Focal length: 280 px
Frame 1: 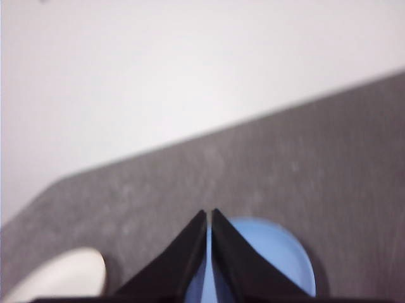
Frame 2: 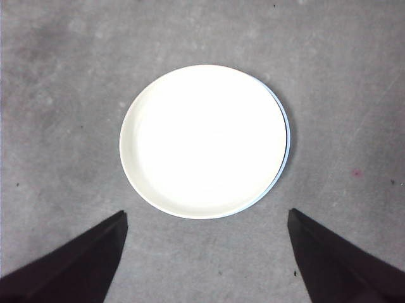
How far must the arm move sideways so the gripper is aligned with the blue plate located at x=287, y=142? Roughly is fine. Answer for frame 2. 0.09 m to the right or so.
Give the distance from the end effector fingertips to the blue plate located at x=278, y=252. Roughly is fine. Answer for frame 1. Close to 0.24 m.
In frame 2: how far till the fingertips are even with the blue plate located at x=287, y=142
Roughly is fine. Around 0.21 m forward.
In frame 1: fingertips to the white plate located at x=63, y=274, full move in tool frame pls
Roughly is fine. Looks like 0.23 m to the left, 0.28 m down and 0.25 m forward.
